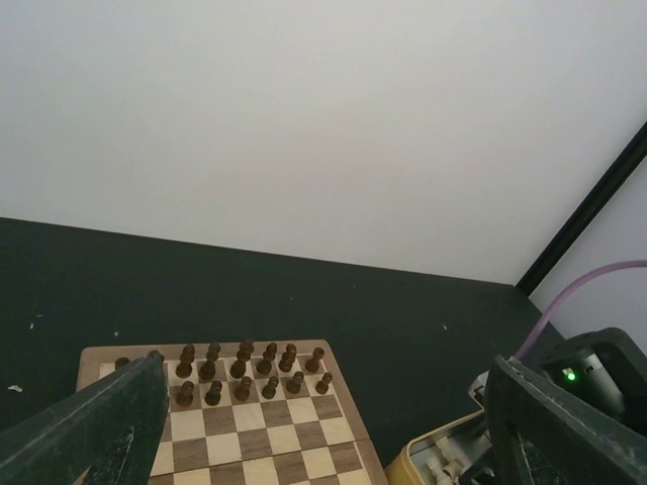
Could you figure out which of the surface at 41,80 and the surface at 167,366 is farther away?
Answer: the surface at 41,80
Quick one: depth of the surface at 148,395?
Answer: 8.6 cm
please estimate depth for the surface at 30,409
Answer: 36.4 cm
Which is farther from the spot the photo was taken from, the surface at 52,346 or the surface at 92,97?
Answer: the surface at 92,97
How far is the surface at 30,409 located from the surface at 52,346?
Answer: 7.5 cm
